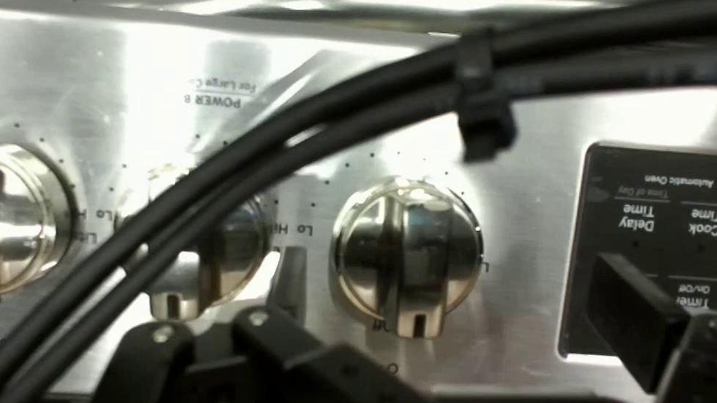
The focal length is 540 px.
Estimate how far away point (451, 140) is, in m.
0.190
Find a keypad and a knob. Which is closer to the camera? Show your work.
Keypad: at (661, 193), depth ≈ 19.5 cm
Knob: at (389, 259), depth ≈ 17.2 cm
Compare the depths: 17.2 < 19.5
Closer: knob
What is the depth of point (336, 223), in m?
0.193
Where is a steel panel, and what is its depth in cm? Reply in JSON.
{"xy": [521, 193], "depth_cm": 19.4}
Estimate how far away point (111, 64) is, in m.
0.181
